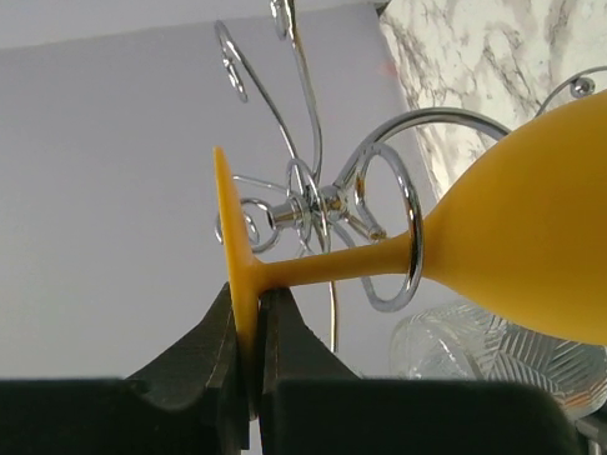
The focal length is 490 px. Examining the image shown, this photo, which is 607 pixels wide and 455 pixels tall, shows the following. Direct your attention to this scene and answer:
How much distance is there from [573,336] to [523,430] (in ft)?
0.405

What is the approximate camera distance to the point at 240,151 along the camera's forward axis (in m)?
0.691

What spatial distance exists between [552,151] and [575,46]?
15.95 inches

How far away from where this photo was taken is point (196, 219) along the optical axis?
0.658 metres

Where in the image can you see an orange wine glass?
[578,239]

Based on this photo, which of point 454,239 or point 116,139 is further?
point 116,139

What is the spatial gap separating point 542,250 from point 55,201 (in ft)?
2.053

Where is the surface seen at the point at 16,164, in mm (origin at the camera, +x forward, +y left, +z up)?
(619, 374, 82)

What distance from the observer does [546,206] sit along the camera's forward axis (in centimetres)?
12.6

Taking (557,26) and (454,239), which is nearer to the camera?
(454,239)

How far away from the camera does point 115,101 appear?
2.177 feet

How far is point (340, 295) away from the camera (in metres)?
0.684

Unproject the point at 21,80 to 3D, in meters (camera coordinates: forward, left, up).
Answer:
(0.642, 0.381, 0.198)

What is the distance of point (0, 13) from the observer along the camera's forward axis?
58.3 cm

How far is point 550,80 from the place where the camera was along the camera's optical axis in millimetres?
493

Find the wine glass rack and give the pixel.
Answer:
[310, 193]

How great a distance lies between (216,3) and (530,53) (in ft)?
1.374

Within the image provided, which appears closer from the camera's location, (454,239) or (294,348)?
(294,348)

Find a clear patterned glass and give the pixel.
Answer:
(503,356)

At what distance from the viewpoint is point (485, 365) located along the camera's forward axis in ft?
0.671
